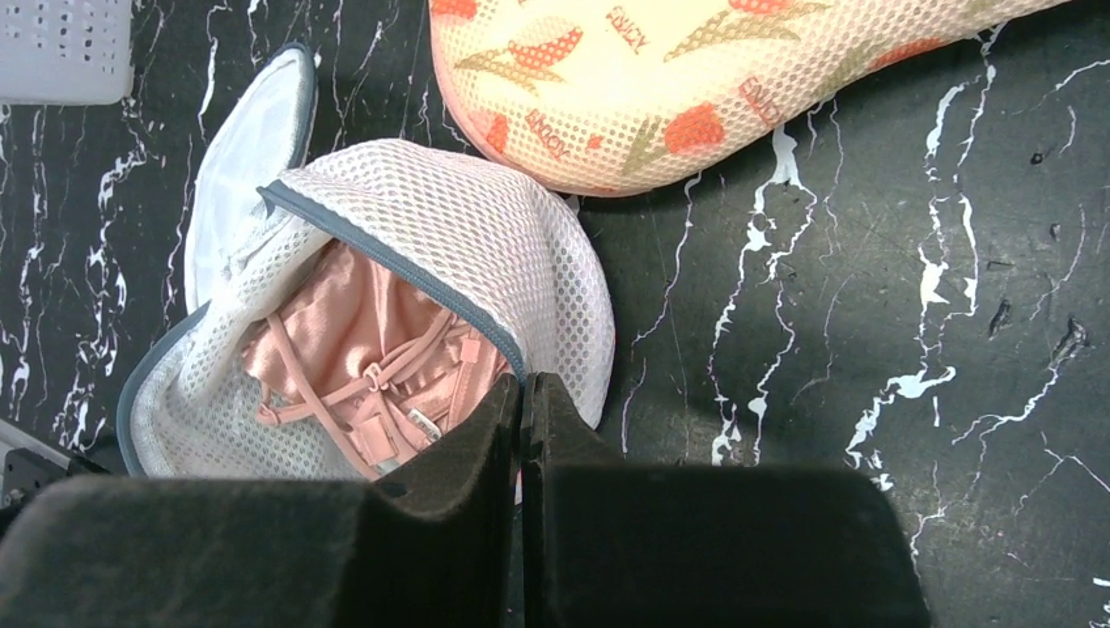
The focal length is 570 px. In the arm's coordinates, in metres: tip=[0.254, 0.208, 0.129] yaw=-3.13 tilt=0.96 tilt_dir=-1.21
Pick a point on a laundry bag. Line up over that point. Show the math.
Laundry bag: pixel (606, 94)
Where the gripper would land: (643, 359)
Offset right in the picture ≈ 0.001 m
Offset up in the picture ≈ 0.099 m
Picture right, in the arm's axes = (cos(yaw), sin(yaw)) = (cos(-3.13), sin(-3.13)) = (-1.000, -0.012)
Picture up, in the arm's axes = (-sin(yaw), cos(yaw)) = (0.012, -1.000)
Move = offset right × picture right + offset up × picture up = 0.001 × (-1.000, -0.012) + 0.099 × (0.012, -1.000) = (0.000, -0.099) m
Goal = tip + move = (0.254, 0.208) + (0.000, -0.099) = (0.254, 0.109) m
Distance to move = √(0.000² + (-0.099)²) = 0.099 m
Lined up before the move (within 0.02 m)? 0.099 ≥ 0.02, so no
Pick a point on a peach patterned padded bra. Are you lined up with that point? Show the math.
Peach patterned padded bra: pixel (380, 365)
Where the gripper would land: (643, 359)
Offset right in the picture ≈ -0.091 m
Offset up in the picture ≈ -0.001 m
Picture right, in the arm's axes = (cos(yaw), sin(yaw)) = (cos(-3.13), sin(-3.13)) = (-1.000, -0.012)
Picture up, in the arm's axes = (-sin(yaw), cos(yaw)) = (0.012, -1.000)
Move = offset right × picture right + offset up × picture up = -0.091 × (-1.000, -0.012) + (-0.001) × (0.012, -1.000) = (0.091, 0.002) m
Goal = tip + move = (0.254, 0.208) + (0.091, 0.002) = (0.345, 0.210) m
Distance to move = √(0.091² + 0.002²) = 0.091 m
Lined up (within 0.02 m)? 0.091 ≥ 0.02, so no
